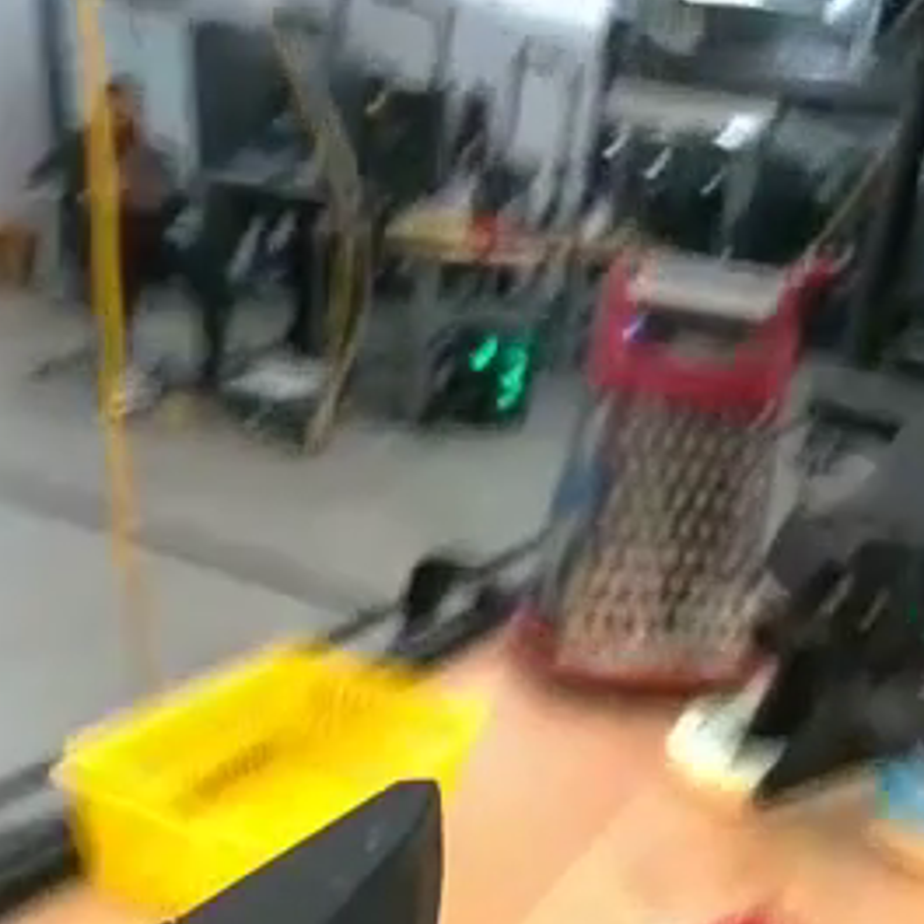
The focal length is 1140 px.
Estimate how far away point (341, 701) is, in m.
0.544
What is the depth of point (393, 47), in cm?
480.3
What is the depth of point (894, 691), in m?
0.519
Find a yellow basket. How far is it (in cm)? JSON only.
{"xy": [239, 764], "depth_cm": 52.0}
